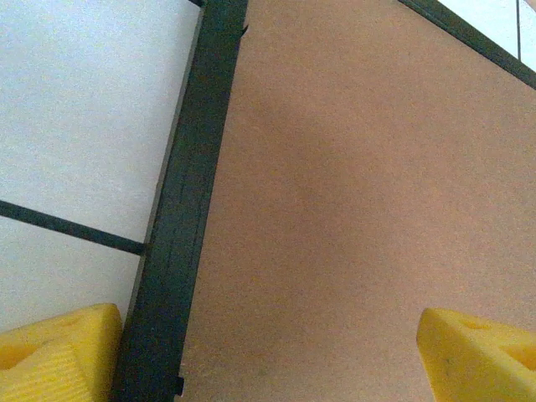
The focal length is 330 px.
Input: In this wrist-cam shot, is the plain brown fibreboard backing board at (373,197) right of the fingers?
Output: Yes
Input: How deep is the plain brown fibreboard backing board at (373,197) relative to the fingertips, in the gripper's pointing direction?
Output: Roughly 7.0 centimeters
